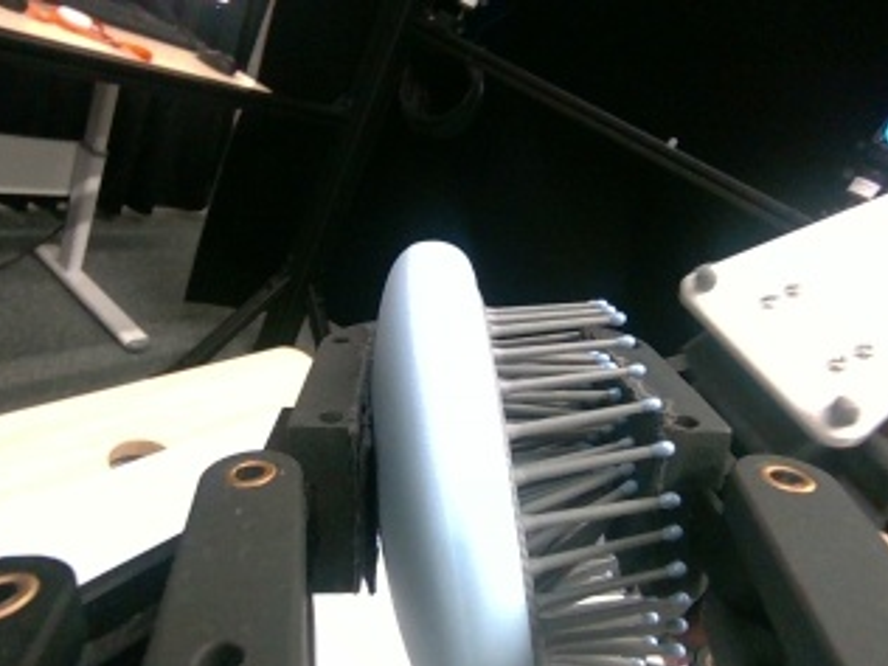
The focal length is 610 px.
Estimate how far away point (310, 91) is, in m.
1.418
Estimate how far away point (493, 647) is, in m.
0.063
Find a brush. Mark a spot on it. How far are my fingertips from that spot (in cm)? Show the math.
Where the fingertips would meet: at (479, 377), depth ≈ 11.4 cm
Brush: at (507, 588), depth ≈ 6.5 cm
Forward = object depth − fingertip depth = 6.5 − 11.4 = -4.9 cm
Right of the fingertips ≈ -0.1 cm
Down from the fingertips ≈ 2.0 cm
Total distance = √(forward² + right² + down²) = √((-4.9)² + (-0.1)² + 2.0²) = 5.3 cm
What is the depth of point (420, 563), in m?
0.068
